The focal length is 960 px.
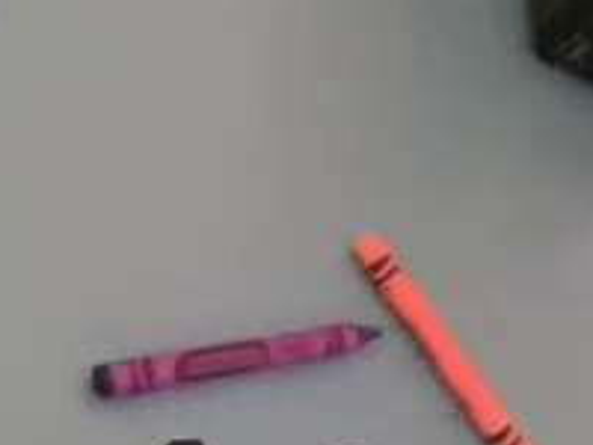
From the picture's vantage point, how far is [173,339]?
0.240 metres

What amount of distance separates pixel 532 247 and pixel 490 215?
1.9cm

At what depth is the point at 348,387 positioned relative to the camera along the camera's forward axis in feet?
0.859

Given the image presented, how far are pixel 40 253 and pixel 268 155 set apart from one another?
0.287 ft

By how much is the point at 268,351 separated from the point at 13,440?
7.2 centimetres

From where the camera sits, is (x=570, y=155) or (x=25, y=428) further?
(x=570, y=155)

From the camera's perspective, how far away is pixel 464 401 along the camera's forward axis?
27.8 cm

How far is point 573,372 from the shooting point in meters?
0.315

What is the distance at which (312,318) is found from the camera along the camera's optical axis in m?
0.269

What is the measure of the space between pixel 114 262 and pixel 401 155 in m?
0.124

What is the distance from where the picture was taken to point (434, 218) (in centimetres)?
32.1

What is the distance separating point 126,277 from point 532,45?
232 mm

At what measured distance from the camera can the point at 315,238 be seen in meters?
0.287

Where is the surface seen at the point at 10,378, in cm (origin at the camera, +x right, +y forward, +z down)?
(-6.5, 21.0, 3.5)

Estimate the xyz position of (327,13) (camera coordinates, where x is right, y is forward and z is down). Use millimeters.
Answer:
(10, 353, -73)

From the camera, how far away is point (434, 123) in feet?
1.147

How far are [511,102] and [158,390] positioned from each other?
0.690ft

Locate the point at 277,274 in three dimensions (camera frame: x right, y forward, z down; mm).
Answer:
(-6, 272, 15)

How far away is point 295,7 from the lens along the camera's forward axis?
13.54 inches
